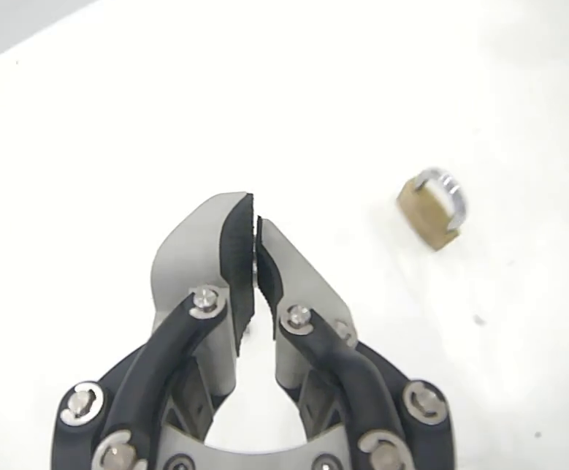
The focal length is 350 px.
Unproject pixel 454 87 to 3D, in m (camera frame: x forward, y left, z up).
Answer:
(0.276, -0.135, 0.117)

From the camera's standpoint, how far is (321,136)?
10.79 inches

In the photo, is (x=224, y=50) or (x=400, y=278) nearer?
(x=400, y=278)

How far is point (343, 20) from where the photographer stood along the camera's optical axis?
0.994 ft

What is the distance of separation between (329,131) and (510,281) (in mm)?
164

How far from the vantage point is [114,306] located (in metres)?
0.25

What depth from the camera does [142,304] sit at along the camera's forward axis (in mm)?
249

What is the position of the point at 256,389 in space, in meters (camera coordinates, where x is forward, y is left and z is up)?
(0.223, 0.018, -0.099)

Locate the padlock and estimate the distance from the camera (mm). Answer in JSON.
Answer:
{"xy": [432, 208], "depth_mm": 213}

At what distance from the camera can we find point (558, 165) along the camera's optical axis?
0.25m

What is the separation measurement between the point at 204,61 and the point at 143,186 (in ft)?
0.42

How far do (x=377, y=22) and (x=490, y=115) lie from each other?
0.12m

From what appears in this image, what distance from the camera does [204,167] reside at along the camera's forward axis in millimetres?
276

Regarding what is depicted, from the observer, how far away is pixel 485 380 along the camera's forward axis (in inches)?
8.44

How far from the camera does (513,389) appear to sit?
0.21m

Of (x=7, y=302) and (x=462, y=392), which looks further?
(x=7, y=302)

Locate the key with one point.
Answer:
(255, 271)

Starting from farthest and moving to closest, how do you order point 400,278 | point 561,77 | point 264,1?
point 264,1
point 561,77
point 400,278

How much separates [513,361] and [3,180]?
0.42 metres
